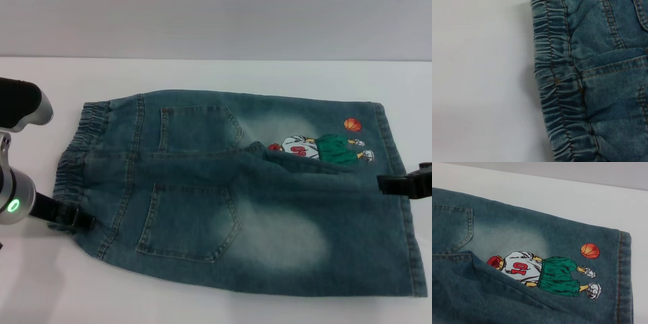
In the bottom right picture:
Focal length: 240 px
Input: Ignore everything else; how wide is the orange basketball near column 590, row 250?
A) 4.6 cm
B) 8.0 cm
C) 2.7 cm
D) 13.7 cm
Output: C
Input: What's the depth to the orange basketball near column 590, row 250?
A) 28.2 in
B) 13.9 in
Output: B
